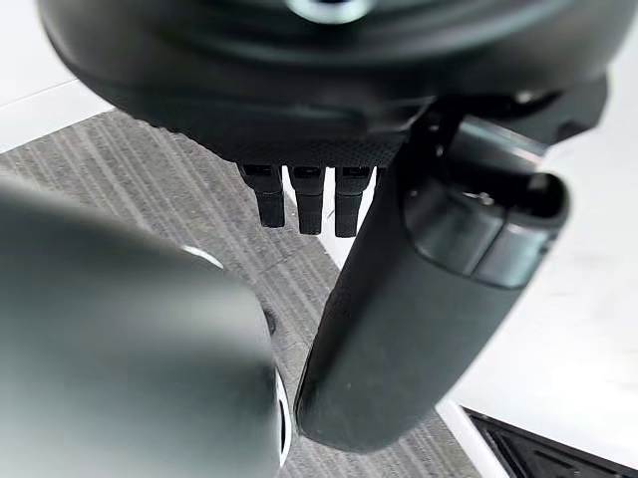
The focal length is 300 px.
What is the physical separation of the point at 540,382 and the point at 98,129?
820 millimetres

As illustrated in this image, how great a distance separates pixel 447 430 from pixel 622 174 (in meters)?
0.609

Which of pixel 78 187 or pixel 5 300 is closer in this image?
pixel 5 300

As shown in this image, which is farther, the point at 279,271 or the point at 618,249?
the point at 279,271

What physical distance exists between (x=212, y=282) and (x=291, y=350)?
53.3 cm

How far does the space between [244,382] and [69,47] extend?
0.072 metres

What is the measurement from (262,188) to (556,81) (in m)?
0.103

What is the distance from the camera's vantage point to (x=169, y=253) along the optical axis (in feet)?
0.232

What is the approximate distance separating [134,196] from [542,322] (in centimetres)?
66.7

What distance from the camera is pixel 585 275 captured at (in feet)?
0.730

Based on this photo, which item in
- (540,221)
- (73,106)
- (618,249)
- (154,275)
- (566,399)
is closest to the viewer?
(540,221)

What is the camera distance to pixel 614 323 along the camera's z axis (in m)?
0.224

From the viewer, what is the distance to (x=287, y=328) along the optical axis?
58.3 cm

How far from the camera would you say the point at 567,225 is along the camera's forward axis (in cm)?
21.3

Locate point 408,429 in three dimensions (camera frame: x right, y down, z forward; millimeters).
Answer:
(16, 38, 63)

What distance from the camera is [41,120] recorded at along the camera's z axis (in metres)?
0.487

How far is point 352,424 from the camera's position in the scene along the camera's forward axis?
0.064 meters

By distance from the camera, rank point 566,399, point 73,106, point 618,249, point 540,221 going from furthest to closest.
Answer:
point 73,106, point 566,399, point 618,249, point 540,221

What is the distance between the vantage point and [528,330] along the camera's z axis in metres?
0.298

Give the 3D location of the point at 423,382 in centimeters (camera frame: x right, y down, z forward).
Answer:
(1.6, 2.3, 5.4)

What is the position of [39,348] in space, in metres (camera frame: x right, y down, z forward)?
(-0.042, 0.014, 0.042)

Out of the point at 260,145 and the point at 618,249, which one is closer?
the point at 260,145

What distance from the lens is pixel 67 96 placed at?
473 mm
